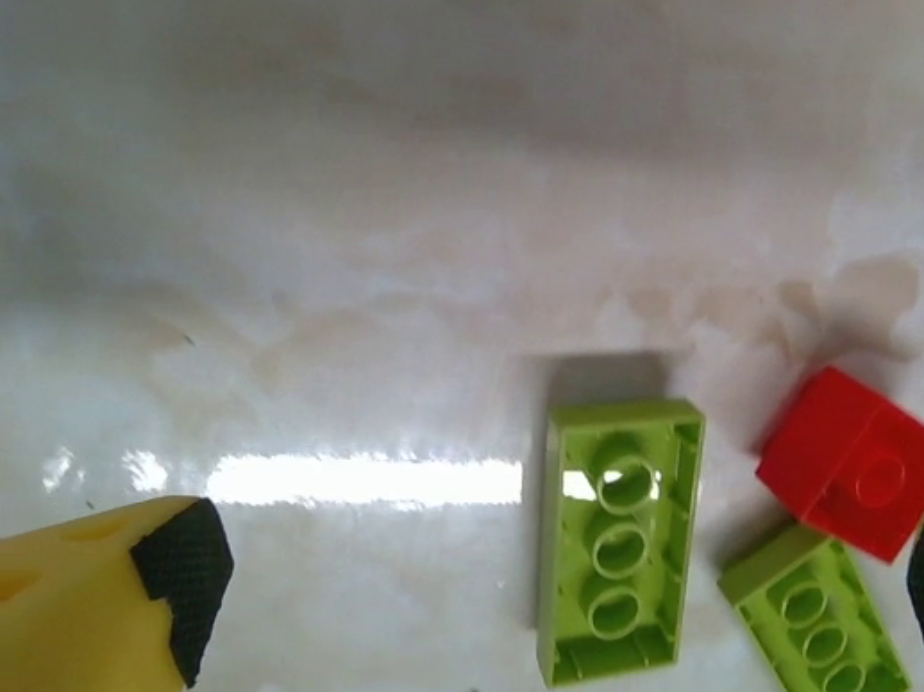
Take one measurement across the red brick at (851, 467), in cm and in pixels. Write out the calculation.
Real size ≈ 3.2 cm
Edges: (813, 527), (894, 403)
Apparent size = √((894 − 813)² + (527 − 403)²) = 148 px
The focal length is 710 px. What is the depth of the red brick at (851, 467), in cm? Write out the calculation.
Depth = focal length × real size ÷ apparent size = 710 × 3.2 ÷ 148 = 15.4 cm
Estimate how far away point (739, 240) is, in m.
0.154
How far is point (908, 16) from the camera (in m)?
0.151
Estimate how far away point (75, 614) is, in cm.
6.7
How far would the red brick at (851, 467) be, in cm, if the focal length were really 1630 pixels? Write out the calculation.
Depth = focal length × real size ÷ apparent size = 1630 × 3.2 ÷ 148 = 35.2 cm
